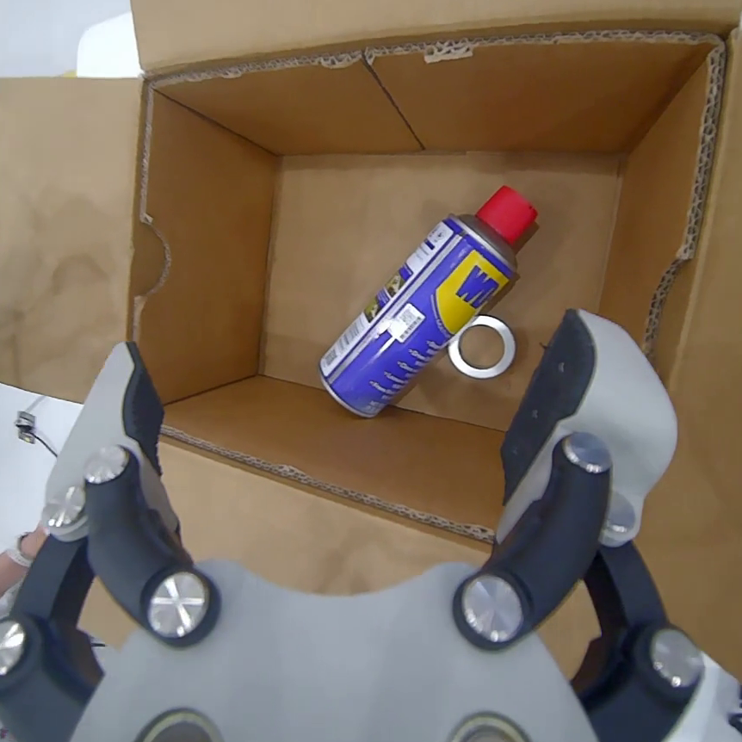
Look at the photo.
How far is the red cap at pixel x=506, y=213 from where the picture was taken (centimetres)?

Approx. 27.4 cm.

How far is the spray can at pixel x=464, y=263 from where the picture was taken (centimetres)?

Approx. 27.2 cm.

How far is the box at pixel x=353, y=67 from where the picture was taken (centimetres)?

Approx. 21.4 cm.

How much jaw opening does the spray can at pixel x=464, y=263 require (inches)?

Approx. 2.4 in.

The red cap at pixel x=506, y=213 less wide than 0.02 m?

No.

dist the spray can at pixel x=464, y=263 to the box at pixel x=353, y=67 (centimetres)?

Approx. 13.4 cm.

